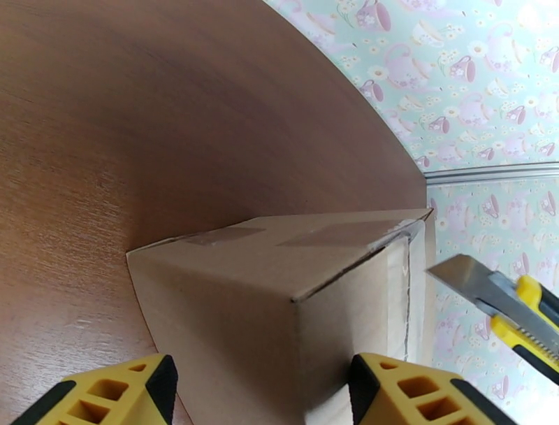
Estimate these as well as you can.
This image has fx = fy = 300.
How far must I translate sideways so my jaws align with the box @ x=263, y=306? Reply in plain English. -> It's 0.003 m left.
I want to know how far the box is from the camera. Reply in plain English. -> Depth: 0.087 m.
How far is the box from the tool's pointing line, up or down, in the wrist camera image? Reply in plain English. -> About 0.022 m up.
